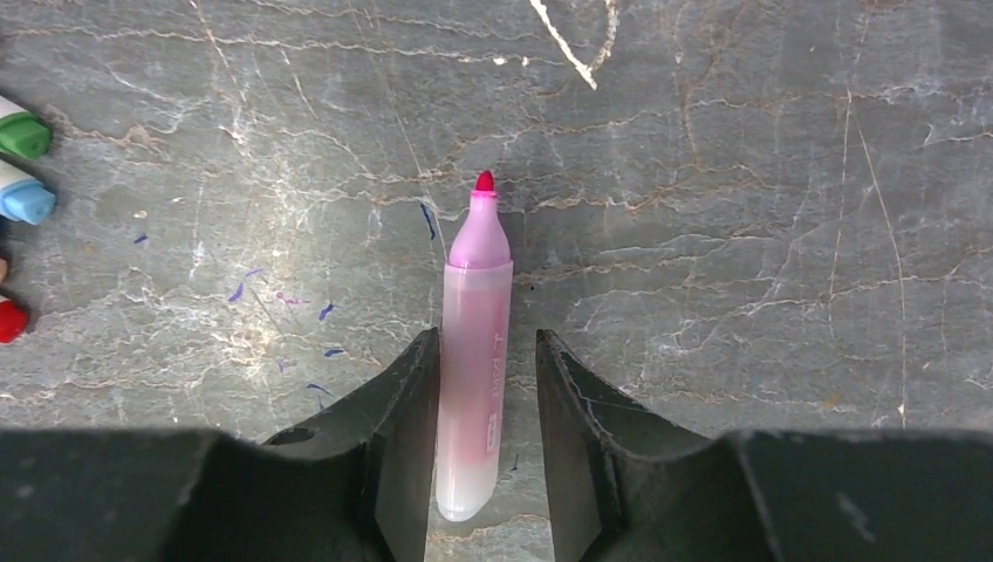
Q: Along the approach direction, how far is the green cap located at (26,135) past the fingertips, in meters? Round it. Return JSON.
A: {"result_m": 0.04}
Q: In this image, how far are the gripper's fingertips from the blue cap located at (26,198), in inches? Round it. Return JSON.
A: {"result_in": 5}
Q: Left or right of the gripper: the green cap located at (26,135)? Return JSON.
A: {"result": "left"}
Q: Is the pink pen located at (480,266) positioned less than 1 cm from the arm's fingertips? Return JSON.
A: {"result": false}
